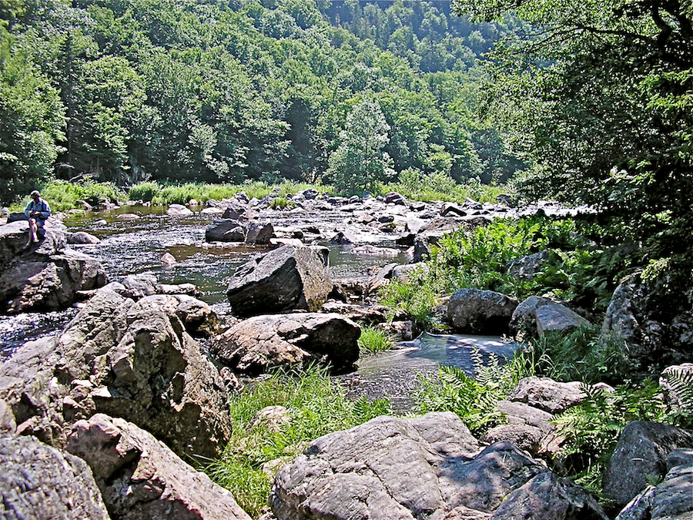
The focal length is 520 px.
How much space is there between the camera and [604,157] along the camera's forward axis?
417 inches

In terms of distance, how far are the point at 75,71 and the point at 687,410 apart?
182ft

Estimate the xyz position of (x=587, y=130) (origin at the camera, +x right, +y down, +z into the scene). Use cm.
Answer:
(507, -273, 1090)

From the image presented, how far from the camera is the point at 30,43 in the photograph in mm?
45250

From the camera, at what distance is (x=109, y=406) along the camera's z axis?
13.4 ft

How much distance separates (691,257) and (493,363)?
217 cm

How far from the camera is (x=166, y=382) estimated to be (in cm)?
438

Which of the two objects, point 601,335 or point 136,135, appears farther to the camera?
point 136,135

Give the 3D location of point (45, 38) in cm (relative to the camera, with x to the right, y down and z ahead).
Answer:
(-3130, -2303, 5369)

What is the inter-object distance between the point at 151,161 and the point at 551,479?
59.5 meters

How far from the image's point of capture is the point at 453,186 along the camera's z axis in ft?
206

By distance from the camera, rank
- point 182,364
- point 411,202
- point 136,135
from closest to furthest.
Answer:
1. point 182,364
2. point 411,202
3. point 136,135

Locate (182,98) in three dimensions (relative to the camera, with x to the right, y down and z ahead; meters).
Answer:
(-19.05, -18.73, 59.91)

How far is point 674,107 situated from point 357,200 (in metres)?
40.1

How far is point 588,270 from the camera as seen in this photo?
8250mm

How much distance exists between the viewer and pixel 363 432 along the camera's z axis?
376cm

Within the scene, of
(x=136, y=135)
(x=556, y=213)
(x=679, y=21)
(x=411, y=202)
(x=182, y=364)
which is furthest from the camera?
(x=136, y=135)

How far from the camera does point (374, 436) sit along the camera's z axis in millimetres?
3688

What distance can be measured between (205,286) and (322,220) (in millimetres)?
17274

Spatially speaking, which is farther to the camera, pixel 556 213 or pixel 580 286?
pixel 556 213

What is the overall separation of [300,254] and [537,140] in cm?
599

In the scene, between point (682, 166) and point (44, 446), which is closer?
point (44, 446)

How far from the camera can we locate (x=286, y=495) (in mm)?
3496
